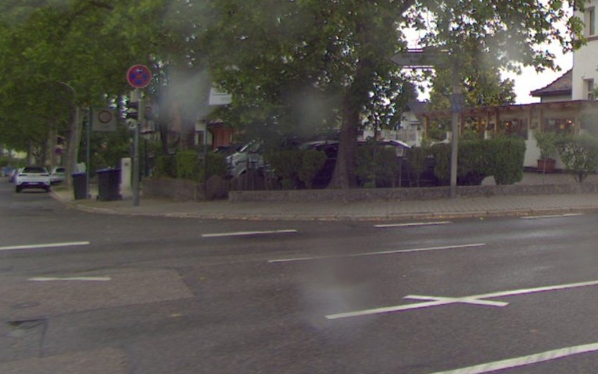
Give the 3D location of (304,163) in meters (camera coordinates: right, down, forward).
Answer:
(0.15, -0.56, 17.94)

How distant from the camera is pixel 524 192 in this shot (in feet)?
52.8

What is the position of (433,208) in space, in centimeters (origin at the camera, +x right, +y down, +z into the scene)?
(274, 44, 1454)

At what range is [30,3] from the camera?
81.0 feet

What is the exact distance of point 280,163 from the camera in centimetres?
1850

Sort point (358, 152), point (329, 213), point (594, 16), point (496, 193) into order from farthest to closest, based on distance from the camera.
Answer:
point (594, 16) → point (358, 152) → point (496, 193) → point (329, 213)

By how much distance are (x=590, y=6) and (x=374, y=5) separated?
23355mm

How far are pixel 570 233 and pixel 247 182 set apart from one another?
11.2 m

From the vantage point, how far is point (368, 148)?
57.2 ft

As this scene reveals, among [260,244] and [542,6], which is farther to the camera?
[542,6]

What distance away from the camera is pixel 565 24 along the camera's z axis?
16112mm

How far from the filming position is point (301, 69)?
58.8 ft

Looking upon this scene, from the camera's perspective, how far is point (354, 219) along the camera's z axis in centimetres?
1289

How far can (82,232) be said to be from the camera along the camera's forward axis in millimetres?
12195

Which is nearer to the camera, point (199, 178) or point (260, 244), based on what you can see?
point (260, 244)

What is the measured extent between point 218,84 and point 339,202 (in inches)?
147

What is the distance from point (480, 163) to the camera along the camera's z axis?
54.9 ft

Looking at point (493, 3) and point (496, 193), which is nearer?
point (493, 3)

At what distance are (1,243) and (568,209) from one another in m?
9.80

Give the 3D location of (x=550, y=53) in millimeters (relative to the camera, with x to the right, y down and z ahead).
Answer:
(6191, -3168, 16702)

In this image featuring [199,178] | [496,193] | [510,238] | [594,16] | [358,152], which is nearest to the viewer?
[510,238]

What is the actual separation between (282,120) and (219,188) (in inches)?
166

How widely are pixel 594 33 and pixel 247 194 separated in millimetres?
22032
